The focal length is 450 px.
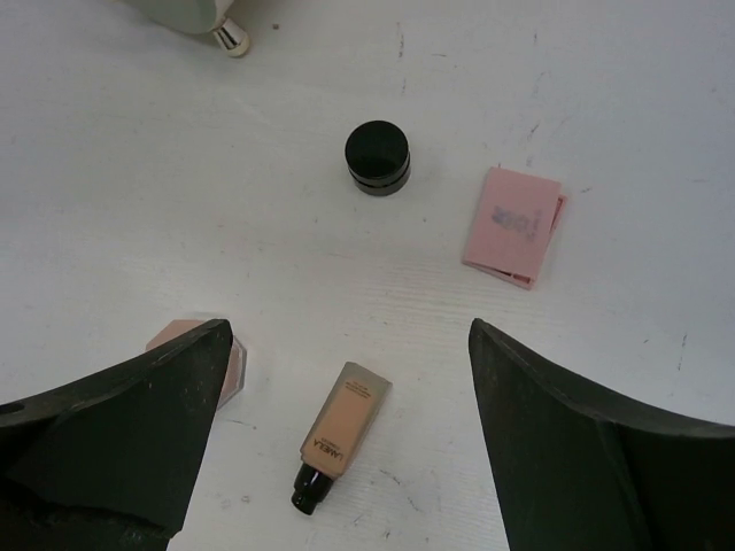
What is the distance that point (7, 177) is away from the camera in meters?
0.388

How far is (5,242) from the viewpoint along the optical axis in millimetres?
375

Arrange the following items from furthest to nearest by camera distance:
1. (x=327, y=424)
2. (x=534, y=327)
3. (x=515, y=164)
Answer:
(x=515, y=164), (x=534, y=327), (x=327, y=424)

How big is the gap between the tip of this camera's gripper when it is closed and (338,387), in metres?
0.149

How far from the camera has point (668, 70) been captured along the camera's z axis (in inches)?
13.17

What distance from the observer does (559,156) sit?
33.2 centimetres

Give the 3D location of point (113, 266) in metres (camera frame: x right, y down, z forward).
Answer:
(-0.205, -0.012, 0.359)

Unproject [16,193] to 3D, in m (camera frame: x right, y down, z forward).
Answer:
(-0.303, -0.077, 0.383)

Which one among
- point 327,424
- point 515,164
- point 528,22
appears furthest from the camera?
point 528,22

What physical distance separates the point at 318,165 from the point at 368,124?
5.5 centimetres

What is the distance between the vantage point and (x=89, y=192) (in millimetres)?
375

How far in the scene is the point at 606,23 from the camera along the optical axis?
0.348 m

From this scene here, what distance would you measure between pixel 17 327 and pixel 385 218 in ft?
1.010

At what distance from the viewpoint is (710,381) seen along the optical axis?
29.0 centimetres

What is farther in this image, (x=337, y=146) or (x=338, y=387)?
(x=337, y=146)

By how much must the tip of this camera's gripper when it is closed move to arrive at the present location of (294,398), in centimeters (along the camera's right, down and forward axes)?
(-4.6, 6.7, 17.1)

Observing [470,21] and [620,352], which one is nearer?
[620,352]

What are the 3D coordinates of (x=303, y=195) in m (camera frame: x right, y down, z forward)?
(-0.050, -0.067, 0.351)

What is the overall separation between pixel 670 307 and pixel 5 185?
53.7 centimetres

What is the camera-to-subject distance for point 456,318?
0.318m

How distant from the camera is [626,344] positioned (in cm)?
30.0

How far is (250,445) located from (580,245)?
27.4 centimetres

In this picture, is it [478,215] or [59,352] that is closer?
[478,215]

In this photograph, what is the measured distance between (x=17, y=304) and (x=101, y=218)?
0.097 metres

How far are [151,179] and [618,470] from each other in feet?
1.282

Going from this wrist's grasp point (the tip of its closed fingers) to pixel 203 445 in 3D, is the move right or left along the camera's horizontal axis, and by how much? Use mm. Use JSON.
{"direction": "left", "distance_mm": 42}

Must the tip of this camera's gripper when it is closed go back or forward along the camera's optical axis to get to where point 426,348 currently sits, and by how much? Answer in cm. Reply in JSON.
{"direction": "forward", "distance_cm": 16.7}
